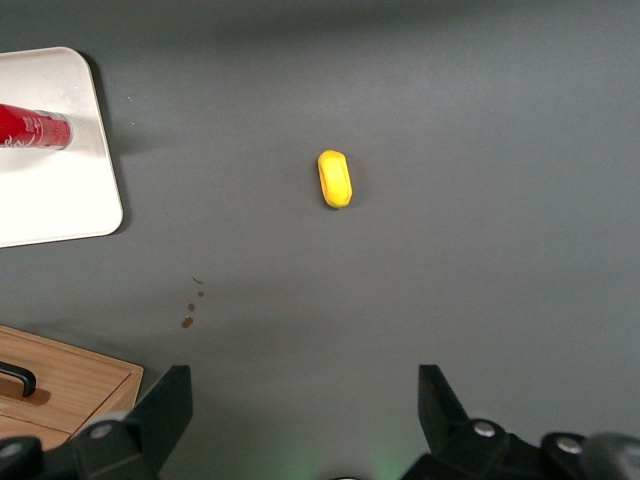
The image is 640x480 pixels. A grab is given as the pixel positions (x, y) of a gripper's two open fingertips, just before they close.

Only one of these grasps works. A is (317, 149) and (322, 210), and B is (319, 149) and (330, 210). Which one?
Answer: B

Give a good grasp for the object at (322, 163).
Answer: [[314, 183], [354, 174]]

